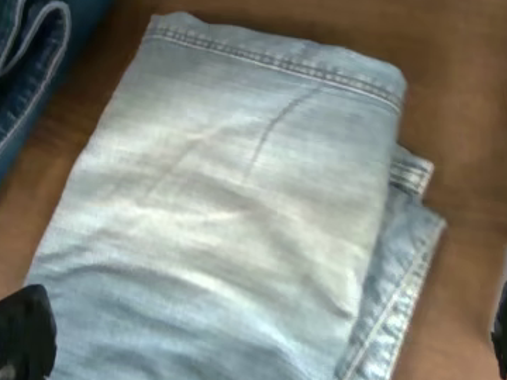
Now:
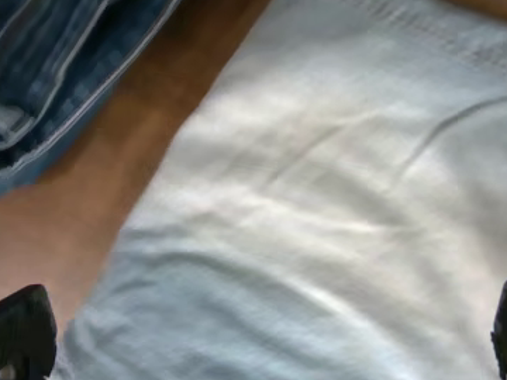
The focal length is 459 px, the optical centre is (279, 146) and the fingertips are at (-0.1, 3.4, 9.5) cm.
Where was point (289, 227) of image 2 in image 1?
[167, 227]
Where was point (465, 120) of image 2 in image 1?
[287, 115]
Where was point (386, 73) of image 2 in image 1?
[223, 90]
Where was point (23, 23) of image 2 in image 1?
out of view
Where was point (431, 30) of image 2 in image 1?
[247, 52]
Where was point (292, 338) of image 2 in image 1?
[177, 317]
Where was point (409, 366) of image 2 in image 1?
[267, 320]
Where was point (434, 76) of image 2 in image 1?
[257, 86]
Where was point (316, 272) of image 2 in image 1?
[191, 260]
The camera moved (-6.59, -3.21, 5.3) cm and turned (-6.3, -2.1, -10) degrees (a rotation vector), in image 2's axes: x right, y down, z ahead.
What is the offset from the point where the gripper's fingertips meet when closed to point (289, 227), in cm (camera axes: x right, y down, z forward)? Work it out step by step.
In image 1: (167, 227)
Lens distortion: small
Corrected for the turn = (167, 227) rotated by (6.3, 2.1, 10) degrees = (178, 157)
Disparity in x = 178 - 289 = -111 px
Pixels from centre = 178 - 279 = -101 px
Depth = (focal length · move right - pixels from centre · move ahead) / disparity = (459 · (-6.59) - (-101) · 5.3) / (-111) = (-3024.81 - (-535.3)) / (-111) = -2489.51 / (-111) = 22.4 cm
Right of the camera = (x - centre x) · depth / focal length = (289 - 279) · 22.4 / 459 = 0.5 cm
Down from the camera = (y - centre y) · depth / focal length = (227 - 146) · 22.4 / 459 = 4.0 cm
Offset = (right, down, depth) - fingertips = (0.5, 4.0, 22.4) - (-0.1, 3.4, 9.5) = (0.6, 0.6, 12.9) cm
Is that point where the fingertips would close? no
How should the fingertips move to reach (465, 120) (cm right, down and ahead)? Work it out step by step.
In image 1: (287, 115)
Lens distortion: small
Corrected for the turn = (287, 115) rotated by (6.3, 2.1, 10) degrees = (314, 67)
Disparity in x = 314 - 465 = -151 px
Pixels from centre = 314 - 279 = 35 px
Depth = (focal length · move right - pixels from centre · move ahead) / disparity = (459 · (-6.59) - 35 · 5.3) / (-151) = (-3024.81 - 185.5) / (-151) = -3210.31 / (-151) = 21.3 cm
Right of the camera = (x - centre x) · depth / focal length = (465 - 279) · 21.3 / 459 = 8.6 cm
Down from the camera = (y - centre y) · depth / focal length = (120 - 146) · 21.3 / 459 = -1.2 cm
Offset = (right, down, depth) - fingertips = (8.6, -1.2, 21.3) - (-0.1, 3.4, 9.5) = (8.7, -4.6, 11.8) cm
Is that point where the fingertips would close? no
